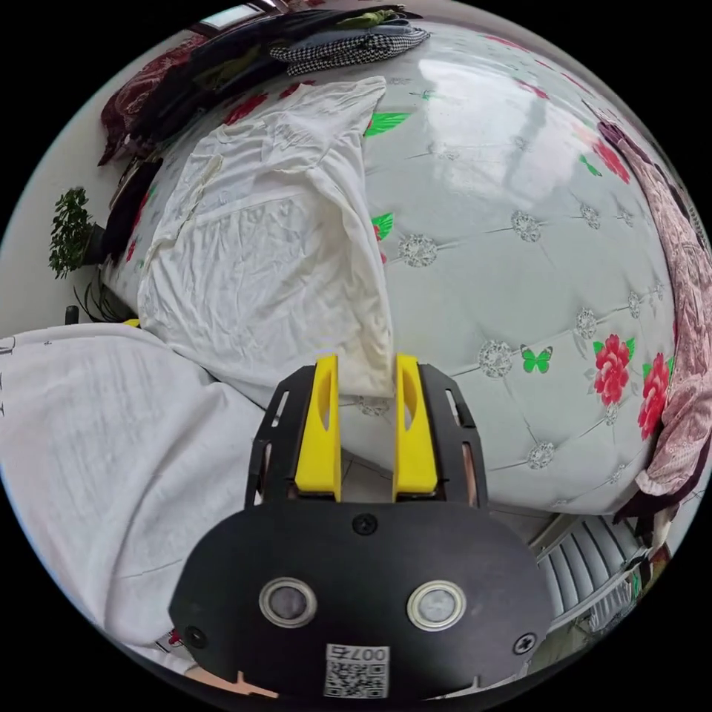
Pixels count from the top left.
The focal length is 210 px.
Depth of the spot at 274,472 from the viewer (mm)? roughly 62 mm
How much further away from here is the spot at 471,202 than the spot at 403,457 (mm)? roughly 79 mm
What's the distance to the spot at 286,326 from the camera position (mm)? roughly 204 mm
